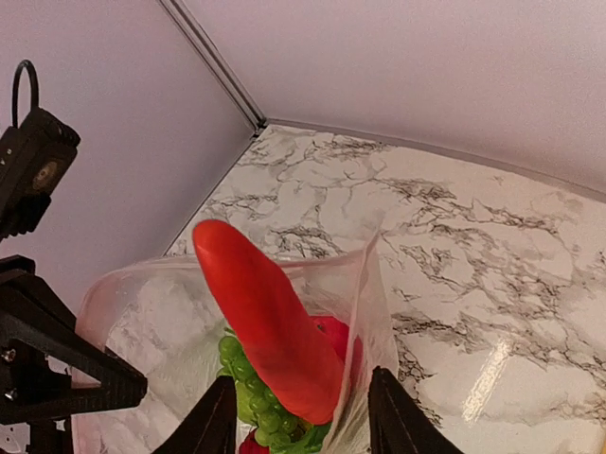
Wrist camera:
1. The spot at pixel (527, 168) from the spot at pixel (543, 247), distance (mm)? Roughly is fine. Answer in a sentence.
I get 123 millimeters.
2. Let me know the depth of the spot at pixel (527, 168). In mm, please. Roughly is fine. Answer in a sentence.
The depth is 364 millimeters.
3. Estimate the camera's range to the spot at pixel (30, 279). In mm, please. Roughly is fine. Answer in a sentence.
It's about 122 millimeters away.
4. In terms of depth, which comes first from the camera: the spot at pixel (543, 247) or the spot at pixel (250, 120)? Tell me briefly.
The spot at pixel (543, 247), I think.
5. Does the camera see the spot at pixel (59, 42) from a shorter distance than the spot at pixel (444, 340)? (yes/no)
no
